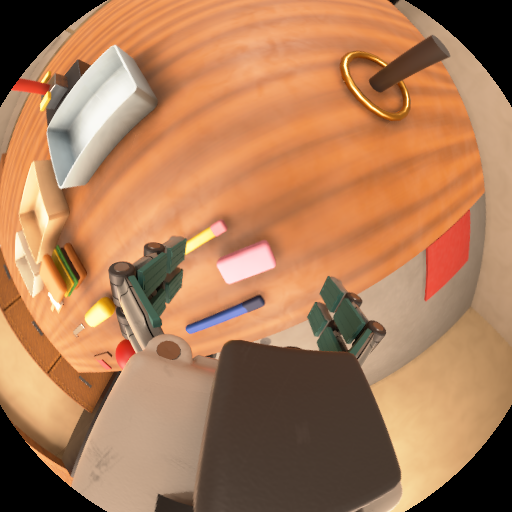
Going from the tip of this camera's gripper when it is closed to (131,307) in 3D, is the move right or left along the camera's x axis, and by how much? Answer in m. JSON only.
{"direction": "left", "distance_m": 0.049}

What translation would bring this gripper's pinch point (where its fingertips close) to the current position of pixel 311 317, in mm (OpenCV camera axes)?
(54, 34, 4)

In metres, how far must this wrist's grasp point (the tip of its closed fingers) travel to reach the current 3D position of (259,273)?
0.059

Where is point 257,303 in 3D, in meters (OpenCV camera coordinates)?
(0.002, 0.057, 0.208)

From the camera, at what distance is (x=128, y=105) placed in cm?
9.7

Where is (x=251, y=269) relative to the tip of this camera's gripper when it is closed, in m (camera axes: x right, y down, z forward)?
(-0.002, -0.008, 0.037)

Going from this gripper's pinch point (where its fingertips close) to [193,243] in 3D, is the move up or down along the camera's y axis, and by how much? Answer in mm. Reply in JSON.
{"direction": "up", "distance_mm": 36}

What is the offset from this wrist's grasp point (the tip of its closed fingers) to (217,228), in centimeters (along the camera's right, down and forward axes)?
(-3.6, -5.0, 2.6)

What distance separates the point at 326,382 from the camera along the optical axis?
2.5cm

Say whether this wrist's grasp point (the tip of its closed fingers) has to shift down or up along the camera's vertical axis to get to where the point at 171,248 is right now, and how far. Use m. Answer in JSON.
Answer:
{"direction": "up", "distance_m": 0.027}

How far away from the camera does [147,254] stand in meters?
0.097

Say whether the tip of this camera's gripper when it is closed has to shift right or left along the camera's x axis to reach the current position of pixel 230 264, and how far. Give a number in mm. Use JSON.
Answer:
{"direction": "left", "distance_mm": 24}

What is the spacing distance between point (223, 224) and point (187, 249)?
0.163 ft

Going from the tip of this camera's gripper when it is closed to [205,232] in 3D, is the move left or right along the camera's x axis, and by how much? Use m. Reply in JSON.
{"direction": "left", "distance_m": 0.049}

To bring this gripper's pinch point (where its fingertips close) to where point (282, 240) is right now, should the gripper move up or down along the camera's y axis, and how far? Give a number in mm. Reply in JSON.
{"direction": "up", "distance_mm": 39}

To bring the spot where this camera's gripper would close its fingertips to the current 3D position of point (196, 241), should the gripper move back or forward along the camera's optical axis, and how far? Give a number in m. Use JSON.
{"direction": "forward", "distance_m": 0.033}

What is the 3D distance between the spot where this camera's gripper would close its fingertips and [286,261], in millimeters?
67

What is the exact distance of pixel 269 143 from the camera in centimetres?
15.4
